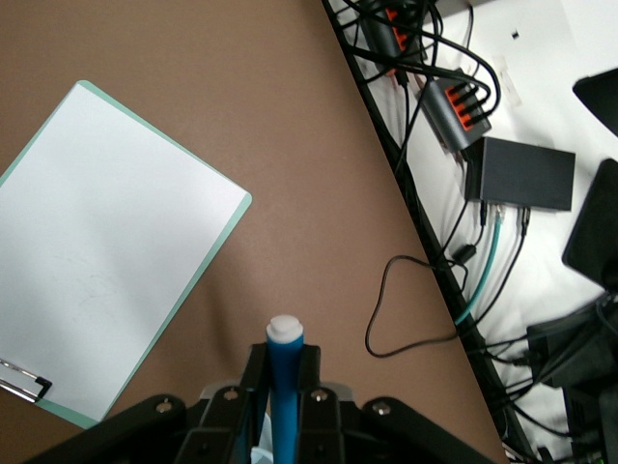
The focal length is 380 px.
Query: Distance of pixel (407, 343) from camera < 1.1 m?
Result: yes
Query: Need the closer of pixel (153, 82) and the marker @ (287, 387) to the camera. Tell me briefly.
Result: The marker @ (287, 387) is closer to the camera.
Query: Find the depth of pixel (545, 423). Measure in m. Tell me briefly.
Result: About 0.544 m.
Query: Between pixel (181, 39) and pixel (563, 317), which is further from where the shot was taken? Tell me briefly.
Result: That would be pixel (563, 317).
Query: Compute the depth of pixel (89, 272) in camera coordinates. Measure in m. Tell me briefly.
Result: Maybe 0.397 m.
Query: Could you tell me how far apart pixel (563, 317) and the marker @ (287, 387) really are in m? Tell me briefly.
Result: About 0.554 m.
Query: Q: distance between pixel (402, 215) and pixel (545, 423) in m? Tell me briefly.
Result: ~0.384 m
